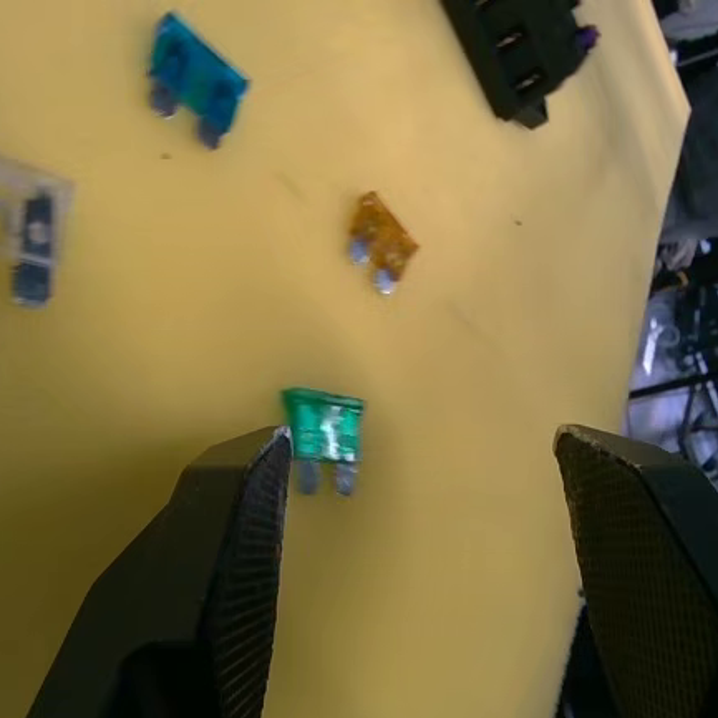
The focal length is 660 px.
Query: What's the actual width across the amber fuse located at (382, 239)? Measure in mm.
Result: About 18 millimeters across.
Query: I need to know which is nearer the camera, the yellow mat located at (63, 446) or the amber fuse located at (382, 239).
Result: The yellow mat.
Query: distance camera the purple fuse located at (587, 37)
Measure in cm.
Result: I'd estimate 23.2 centimeters.
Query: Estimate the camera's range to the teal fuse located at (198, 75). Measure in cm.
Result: I'd say 11.9 centimeters.
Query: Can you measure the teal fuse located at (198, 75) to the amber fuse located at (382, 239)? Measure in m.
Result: They're about 0.054 meters apart.
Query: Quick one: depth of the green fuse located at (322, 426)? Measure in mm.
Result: I'd estimate 123 millimeters.
